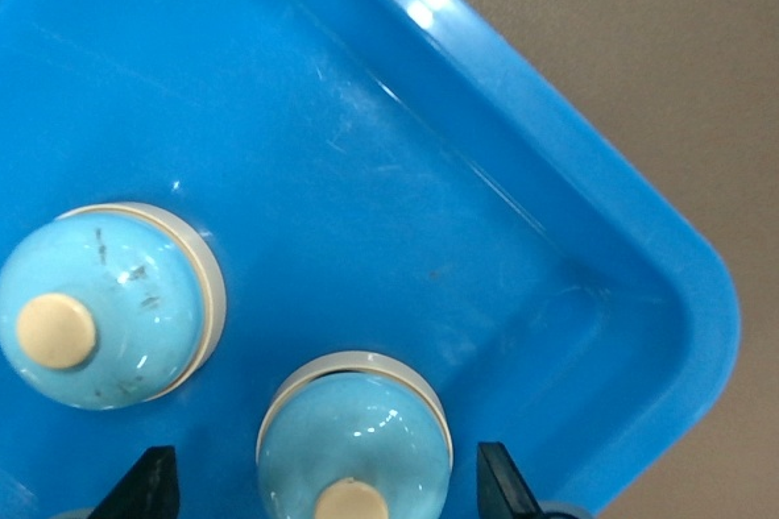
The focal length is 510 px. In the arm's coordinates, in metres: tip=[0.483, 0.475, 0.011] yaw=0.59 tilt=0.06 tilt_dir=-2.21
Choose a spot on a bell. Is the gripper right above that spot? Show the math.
Bell: at (355, 476)
Spot straight below the gripper: (326, 453)
Error right in the image ≈ 0.010 m
Error up in the image ≈ 0.004 m
Image right, in the arm's axes = (cos(yaw), sin(yaw)) = (cos(0.59), sin(0.59)) = (0.831, 0.556)
Image up, in the arm's axes = (-sin(yaw), cos(yaw)) = (-0.556, 0.831)
Move = error right × image right + error up × image up = 0.010 × (0.831, 0.556) + 0.004 × (-0.556, 0.831) = (0.006, 0.009) m
Target = tip + move = (0.483, 0.475) + (0.006, 0.009) = (0.489, 0.484) m
Distance to move = √(0.006² + 0.009²) = 0.011 m
Lined up (within 0.02 m)? 0.011 < 0.02, so yes
